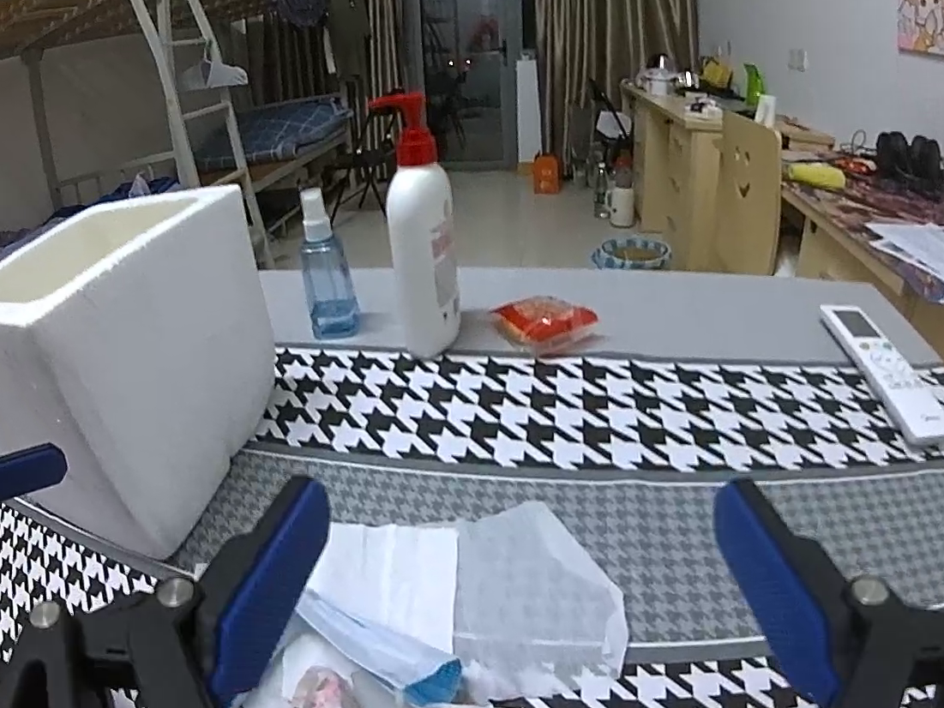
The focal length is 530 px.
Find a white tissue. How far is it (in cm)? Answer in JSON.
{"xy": [392, 577], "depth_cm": 23.8}
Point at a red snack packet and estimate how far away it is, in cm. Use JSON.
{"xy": [544, 319], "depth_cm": 41.0}
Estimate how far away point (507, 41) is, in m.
3.435
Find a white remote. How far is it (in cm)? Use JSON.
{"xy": [888, 372], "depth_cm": 34.1}
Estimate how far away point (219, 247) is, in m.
0.277
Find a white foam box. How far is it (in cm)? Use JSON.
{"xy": [117, 372], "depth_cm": 19.8}
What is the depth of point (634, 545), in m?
0.255
